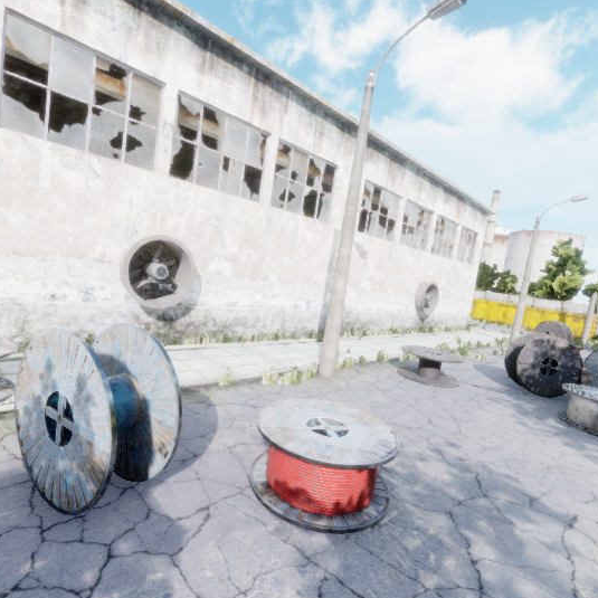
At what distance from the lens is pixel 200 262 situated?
40.5ft

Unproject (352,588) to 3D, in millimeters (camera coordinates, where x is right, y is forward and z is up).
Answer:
(543, 3618, -2943)

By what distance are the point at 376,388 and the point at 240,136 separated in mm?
12229

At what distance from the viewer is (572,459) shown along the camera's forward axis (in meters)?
7.46

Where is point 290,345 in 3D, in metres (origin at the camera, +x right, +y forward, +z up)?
(-0.37, 14.55, -1.91)

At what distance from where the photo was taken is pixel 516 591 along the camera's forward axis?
3.87 metres

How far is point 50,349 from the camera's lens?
4134 millimetres

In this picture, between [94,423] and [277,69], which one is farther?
[277,69]

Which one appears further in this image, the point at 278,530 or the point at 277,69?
the point at 277,69

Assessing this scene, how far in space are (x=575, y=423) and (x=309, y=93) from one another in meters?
14.1

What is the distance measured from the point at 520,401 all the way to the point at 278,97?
1346 centimetres

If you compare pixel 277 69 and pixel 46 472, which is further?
pixel 277 69

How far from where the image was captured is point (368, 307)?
19.8m

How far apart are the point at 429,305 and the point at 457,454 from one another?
18.5 meters

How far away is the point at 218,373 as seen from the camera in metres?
9.75

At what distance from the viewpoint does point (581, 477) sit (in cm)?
672

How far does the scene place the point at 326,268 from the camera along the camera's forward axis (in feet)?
55.4

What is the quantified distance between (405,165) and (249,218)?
11125 millimetres

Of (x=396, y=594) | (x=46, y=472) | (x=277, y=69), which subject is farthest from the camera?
(x=277, y=69)

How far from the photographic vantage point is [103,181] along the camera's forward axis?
992 cm

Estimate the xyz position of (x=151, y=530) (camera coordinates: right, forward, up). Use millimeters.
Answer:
(-1661, 3997, -2598)

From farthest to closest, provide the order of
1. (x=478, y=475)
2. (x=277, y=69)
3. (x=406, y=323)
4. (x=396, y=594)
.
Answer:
(x=406, y=323) > (x=277, y=69) > (x=478, y=475) > (x=396, y=594)

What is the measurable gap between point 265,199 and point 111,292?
649 centimetres
